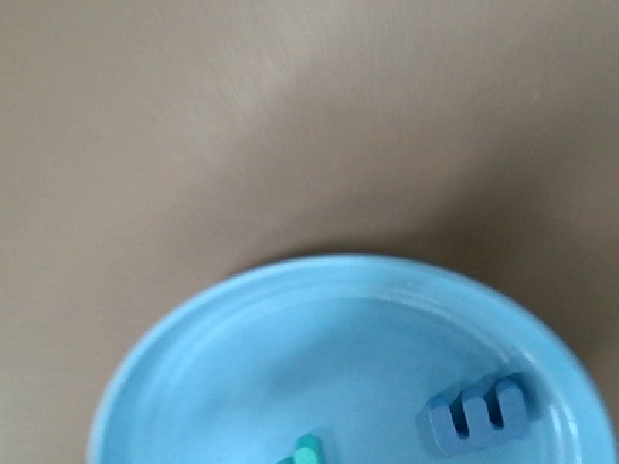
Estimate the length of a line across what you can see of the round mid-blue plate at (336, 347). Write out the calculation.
Actual size ≈ 18.7 cm
Opposite edges: (91, 435), (612, 435)
Apparent size = 612 - 91 = 521 px
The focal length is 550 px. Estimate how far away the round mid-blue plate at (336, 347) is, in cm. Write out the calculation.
Depth = focal length · actual size / apparent size = 550 · 18.7 / 521 = 19.7 cm
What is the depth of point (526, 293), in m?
0.20
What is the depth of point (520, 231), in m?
0.20
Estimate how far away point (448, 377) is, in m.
0.21
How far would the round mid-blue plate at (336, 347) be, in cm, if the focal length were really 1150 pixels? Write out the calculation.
Depth = focal length · actual size / apparent size = 1150 · 18.7 / 521 = 41.3 cm
